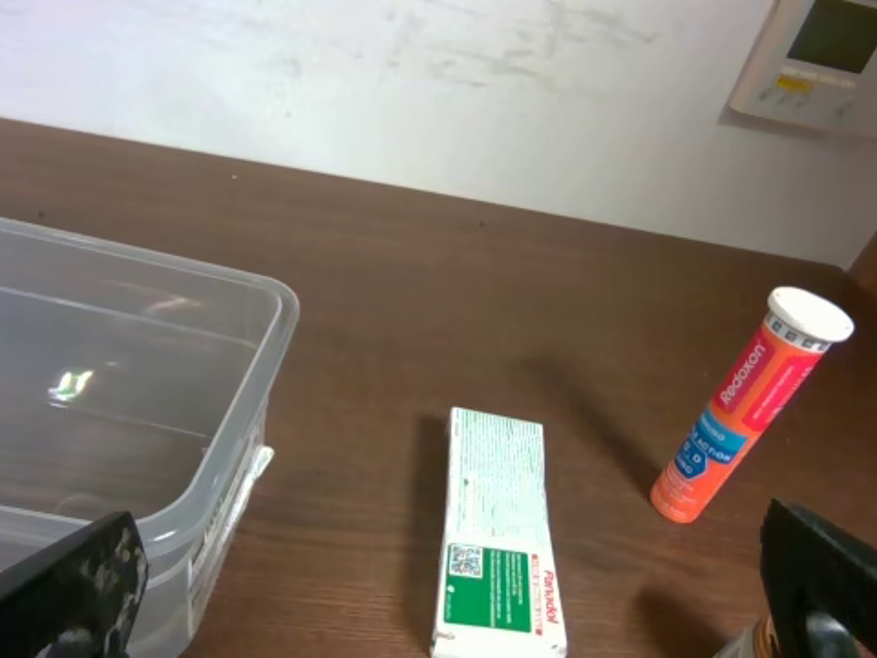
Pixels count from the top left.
(1) To drag the container at (64, 357) away from the centre of the photo, which way should it be pulled, left or right? Format: JSON
Solution: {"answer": "left"}
(2) If the left half of the photo were blacked out, could you still see the part of the container at (64, 357)? Format: JSON
Solution: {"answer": "no"}
